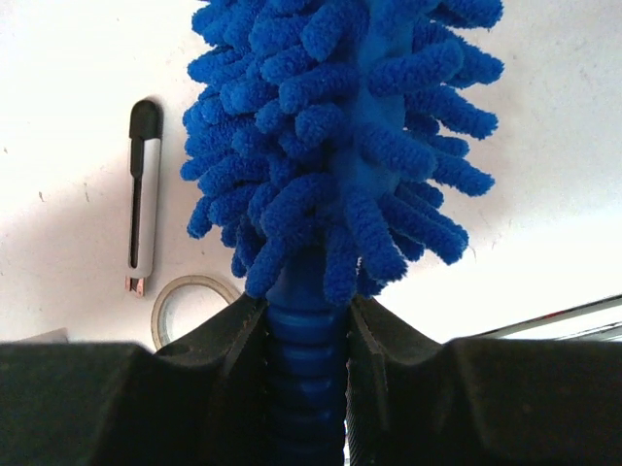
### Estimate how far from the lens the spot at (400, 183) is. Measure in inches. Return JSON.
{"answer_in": 4.2}

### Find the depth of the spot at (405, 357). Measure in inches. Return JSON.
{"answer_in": 2.7}

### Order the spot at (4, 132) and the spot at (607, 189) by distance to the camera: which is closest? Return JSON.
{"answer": "spot at (607, 189)"}

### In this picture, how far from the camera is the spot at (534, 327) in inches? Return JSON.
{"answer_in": 9.8}

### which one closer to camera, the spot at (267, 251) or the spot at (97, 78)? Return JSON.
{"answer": "spot at (267, 251)"}

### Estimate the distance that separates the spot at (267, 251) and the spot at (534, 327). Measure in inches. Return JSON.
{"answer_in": 8.9}

